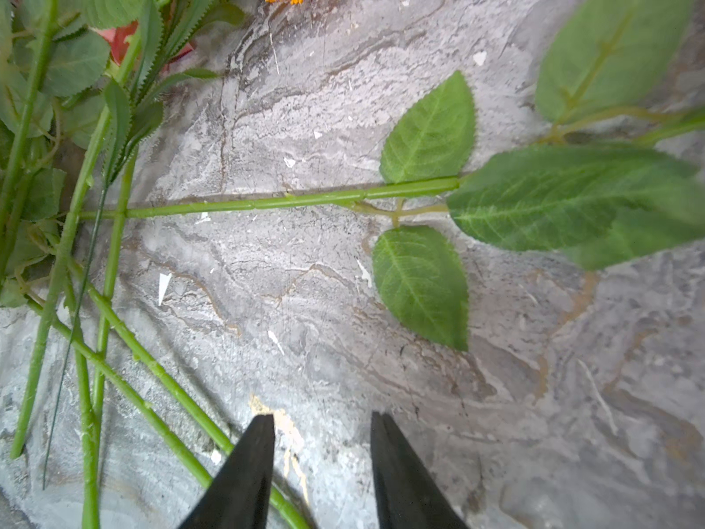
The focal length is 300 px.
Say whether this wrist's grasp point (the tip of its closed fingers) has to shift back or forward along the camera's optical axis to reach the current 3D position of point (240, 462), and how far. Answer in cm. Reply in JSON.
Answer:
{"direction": "back", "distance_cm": 2.6}

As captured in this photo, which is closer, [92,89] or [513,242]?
[513,242]

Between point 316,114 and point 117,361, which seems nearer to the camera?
point 316,114

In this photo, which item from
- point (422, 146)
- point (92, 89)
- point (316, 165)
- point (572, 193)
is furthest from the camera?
point (92, 89)

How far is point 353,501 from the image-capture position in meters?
0.129

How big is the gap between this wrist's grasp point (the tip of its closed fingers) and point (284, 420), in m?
0.057

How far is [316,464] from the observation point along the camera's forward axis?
0.445ft

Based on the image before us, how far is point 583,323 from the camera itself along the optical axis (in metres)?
0.114

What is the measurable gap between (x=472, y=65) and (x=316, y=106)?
7.4 centimetres

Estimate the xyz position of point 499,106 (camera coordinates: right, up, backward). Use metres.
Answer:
(0.061, 0.062, -0.129)

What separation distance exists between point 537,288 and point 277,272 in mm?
114

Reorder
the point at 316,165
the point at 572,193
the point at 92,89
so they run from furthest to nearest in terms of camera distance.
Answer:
the point at 92,89, the point at 316,165, the point at 572,193

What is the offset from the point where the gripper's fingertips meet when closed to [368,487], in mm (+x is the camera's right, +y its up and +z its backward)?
(15, -39, -33)

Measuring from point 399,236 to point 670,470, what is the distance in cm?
11.0

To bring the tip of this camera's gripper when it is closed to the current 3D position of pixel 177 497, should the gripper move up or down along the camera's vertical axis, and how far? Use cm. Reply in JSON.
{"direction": "down", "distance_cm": 7.0}

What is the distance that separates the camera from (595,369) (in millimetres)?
112

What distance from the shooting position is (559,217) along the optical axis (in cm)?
10.8

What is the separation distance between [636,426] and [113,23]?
10.66 inches

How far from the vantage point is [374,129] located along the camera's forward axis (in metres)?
0.144

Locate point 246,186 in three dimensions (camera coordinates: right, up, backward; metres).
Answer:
(-0.061, 0.042, -0.163)

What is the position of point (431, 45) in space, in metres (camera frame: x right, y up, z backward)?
(0.036, 0.095, -0.140)

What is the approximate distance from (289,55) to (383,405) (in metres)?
0.177

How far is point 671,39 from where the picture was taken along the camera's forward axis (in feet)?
0.337

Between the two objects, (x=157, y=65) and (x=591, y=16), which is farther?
(x=157, y=65)

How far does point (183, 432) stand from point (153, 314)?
2.64 inches

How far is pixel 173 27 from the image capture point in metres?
0.140

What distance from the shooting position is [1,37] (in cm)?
14.2
